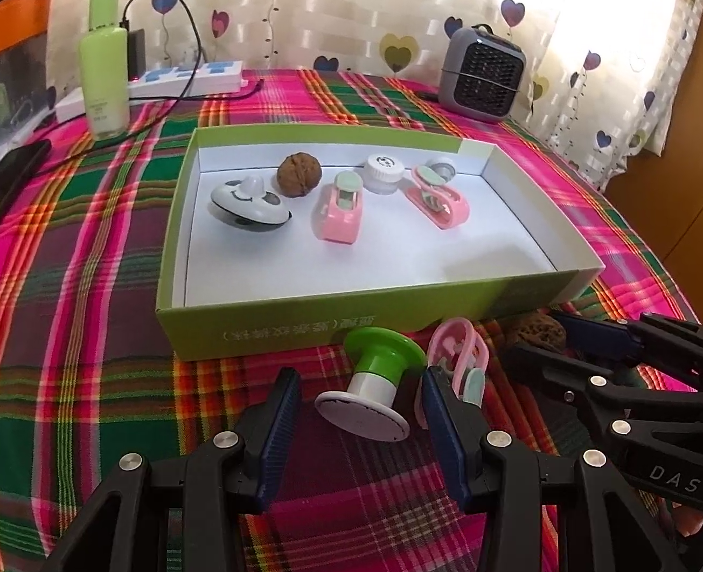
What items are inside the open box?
A walnut, pink clips, and white and grey round objects.
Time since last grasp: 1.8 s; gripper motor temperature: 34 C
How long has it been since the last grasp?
It has been 1.8 s since the last grasp.
Report the depth value at the pink toy car at (342, 215). [centimeters]
approximately 16.8 cm
How far does the green box at (307, 318) sit from the walnut at (299, 175)? [centimeters]
approximately 10.5 cm
Less than 31 cm between the lens and the point at (248, 202)? Yes or no?
yes
Does the point at (431, 61) or the small white jar at (383, 172) sit farther from the camera?
the point at (431, 61)
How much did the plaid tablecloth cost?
Can't tell from the photo.
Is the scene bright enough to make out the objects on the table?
Yes, the scene is lit well enough to see the objects clearly.
